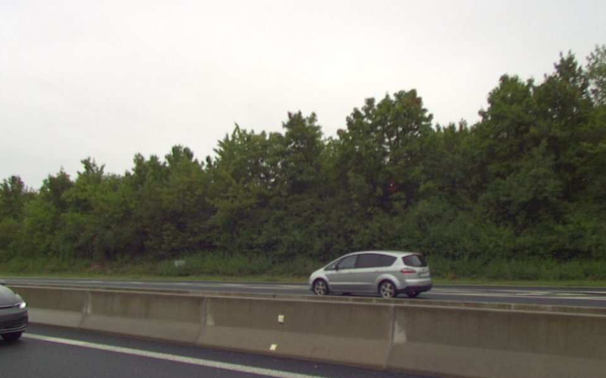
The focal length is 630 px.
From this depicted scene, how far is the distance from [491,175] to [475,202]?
1.90 meters

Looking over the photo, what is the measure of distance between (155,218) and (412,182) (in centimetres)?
2188

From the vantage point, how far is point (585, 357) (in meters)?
6.55

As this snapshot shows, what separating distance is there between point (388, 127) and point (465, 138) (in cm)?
720

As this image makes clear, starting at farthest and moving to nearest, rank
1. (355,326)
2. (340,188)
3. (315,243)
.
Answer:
(340,188) > (315,243) > (355,326)

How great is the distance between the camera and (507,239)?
36.2 metres

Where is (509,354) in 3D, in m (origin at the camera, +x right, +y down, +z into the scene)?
(2.27, 1.77, 6.98)

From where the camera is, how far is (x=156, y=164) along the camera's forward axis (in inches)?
2302

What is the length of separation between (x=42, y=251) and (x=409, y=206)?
36.5 metres

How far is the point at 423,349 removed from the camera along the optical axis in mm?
7626

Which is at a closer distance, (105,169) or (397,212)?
(397,212)

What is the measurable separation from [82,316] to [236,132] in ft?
132

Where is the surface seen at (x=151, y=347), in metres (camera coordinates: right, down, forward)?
(-2.50, 2.52, 10.12)

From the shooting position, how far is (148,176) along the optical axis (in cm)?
5727

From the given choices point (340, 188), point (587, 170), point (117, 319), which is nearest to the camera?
point (117, 319)

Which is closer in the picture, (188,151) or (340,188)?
(340,188)

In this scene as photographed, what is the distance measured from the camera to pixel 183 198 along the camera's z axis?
52.0 meters

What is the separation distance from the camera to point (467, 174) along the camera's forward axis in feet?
140

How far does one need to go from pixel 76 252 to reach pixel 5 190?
18.9 metres

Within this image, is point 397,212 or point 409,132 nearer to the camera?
point 397,212

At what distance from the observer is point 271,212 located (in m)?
50.9

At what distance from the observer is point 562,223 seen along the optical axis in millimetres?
34706

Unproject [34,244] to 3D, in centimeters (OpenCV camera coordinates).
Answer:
(-2644, 530, 6095)
